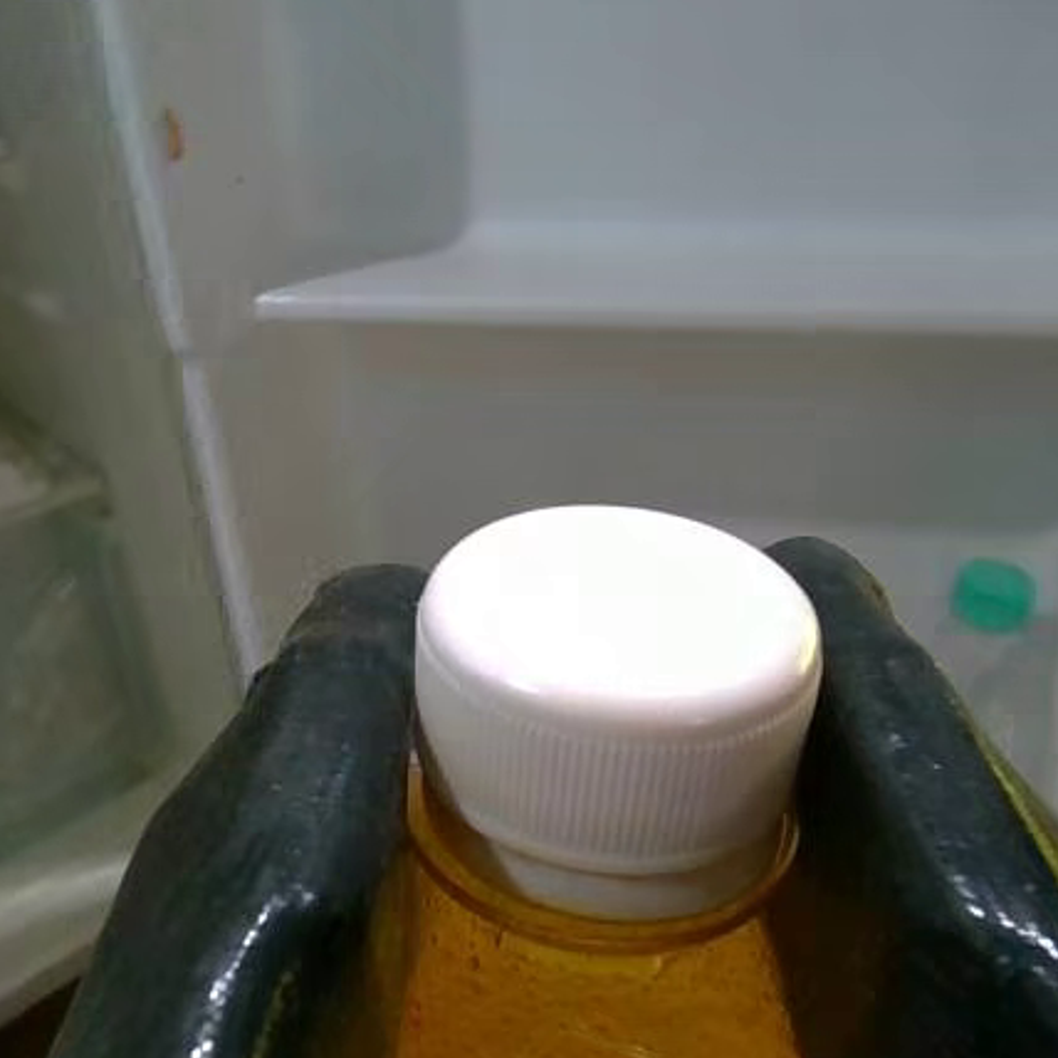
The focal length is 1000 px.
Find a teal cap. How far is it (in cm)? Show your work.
Position in the image: (990, 594)
Opposite edges: (992, 559), (992, 631)
Size in the image = 631 - 559 = 72 px
True size: about 2.5 cm
Depth = focal length * true size / size in the image = 1000 * 2.5 / 72 = 34.7 cm
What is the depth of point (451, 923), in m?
0.071
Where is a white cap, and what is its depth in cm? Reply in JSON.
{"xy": [616, 656], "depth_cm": 6.6}
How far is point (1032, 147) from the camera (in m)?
0.299
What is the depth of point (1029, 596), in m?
0.340
